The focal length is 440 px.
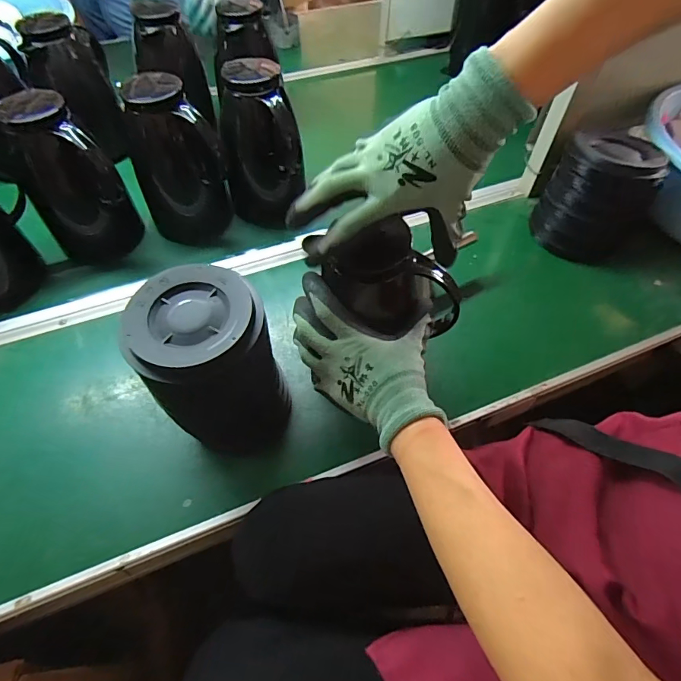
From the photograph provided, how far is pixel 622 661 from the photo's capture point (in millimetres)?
243

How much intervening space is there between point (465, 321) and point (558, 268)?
0.645ft

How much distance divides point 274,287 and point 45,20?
57.0 centimetres

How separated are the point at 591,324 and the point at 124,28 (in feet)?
4.25

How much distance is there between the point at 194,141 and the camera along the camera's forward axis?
639 millimetres

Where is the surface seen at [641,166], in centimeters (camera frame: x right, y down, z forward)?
(42.0, -24.2, 60.9)

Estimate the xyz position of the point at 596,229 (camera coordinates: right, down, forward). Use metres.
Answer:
(0.386, -0.167, 0.659)

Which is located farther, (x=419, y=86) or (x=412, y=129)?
(x=419, y=86)

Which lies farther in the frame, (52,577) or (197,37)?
(197,37)

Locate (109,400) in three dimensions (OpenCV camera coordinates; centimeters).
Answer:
(-29.0, 7.6, 54.7)

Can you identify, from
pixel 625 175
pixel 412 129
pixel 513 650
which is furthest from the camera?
pixel 625 175

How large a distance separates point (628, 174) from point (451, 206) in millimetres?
419

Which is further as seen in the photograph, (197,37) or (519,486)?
(197,37)

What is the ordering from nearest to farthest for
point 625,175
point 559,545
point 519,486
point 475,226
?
point 559,545
point 519,486
point 625,175
point 475,226

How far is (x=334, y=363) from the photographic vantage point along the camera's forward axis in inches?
16.62

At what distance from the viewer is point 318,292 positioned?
1.362 ft

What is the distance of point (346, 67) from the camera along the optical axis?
41.63 inches

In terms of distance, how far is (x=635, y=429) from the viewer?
0.44m

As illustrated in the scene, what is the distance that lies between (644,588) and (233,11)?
0.96m

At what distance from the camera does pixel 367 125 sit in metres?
1.09

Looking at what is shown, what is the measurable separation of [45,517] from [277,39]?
3.711 feet

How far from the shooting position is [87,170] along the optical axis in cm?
62.0

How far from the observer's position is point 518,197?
784mm
